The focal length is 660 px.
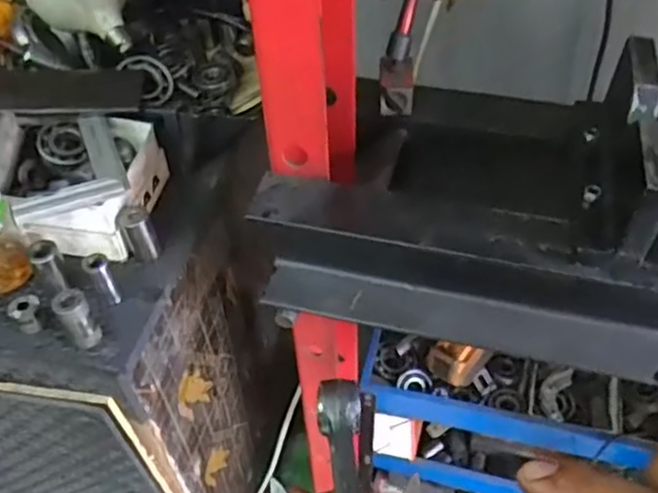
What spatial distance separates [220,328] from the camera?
2.728 feet

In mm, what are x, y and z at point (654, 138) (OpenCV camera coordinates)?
(216, -72, 436)

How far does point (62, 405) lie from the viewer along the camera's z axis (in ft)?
1.997

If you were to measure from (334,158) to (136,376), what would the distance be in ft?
0.915

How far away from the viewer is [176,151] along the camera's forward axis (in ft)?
2.407

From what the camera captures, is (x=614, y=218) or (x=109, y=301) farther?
(x=109, y=301)

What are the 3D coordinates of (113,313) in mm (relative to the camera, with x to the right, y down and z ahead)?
(-204, 64, 623)

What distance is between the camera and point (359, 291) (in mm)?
598

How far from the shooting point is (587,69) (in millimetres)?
819

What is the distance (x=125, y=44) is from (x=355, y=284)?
42.0 centimetres

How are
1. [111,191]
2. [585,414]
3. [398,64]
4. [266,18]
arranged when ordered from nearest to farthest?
[266,18], [398,64], [111,191], [585,414]

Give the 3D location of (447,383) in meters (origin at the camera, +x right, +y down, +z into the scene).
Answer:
(0.173, 0.200, 0.960)

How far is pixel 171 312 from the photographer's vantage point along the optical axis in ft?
2.230

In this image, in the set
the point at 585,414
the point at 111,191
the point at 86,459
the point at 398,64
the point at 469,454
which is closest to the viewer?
the point at 398,64

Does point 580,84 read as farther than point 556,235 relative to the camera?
Yes

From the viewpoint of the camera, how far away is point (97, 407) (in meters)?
0.607

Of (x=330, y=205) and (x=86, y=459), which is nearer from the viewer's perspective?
(x=330, y=205)

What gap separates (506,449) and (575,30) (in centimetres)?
67.4

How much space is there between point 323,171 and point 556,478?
36.7 centimetres

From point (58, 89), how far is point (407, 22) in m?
0.406

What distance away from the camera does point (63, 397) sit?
0.608 m

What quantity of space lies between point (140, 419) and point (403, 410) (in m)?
0.470

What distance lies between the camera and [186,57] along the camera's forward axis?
2.789 feet
